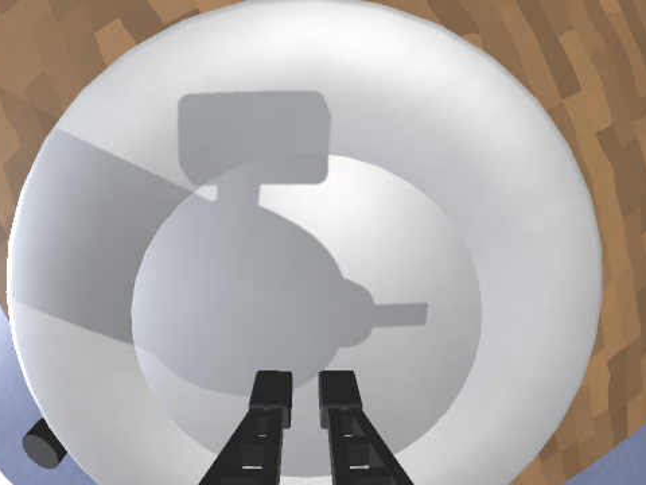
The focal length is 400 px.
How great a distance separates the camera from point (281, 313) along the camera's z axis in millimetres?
151

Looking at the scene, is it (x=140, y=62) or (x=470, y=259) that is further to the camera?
(x=470, y=259)

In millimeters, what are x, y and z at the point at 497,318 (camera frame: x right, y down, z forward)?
(74, 32, 156)

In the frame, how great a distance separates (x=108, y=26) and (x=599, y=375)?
0.290 metres

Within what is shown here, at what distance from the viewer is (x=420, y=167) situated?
0.142 meters

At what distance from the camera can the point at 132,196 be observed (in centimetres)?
13.5

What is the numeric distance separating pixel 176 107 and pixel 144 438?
0.466 feet

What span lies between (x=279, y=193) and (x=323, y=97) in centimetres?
3.8

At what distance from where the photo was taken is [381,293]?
15.2cm

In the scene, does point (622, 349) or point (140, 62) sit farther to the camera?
point (622, 349)

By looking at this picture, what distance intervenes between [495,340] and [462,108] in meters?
0.096

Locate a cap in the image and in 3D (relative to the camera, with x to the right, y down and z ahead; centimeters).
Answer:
(43,445), at (-13.7, 10.1, 14.5)

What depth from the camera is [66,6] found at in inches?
4.92

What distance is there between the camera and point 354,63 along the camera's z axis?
12.6cm

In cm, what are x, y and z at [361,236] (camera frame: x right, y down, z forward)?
(1.4, -0.2, 14.7)

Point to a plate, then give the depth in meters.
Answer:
[304, 248], 0.147 meters

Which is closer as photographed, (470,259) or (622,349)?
(470,259)

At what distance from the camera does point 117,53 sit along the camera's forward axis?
0.132m

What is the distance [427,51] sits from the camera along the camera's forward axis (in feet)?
0.404
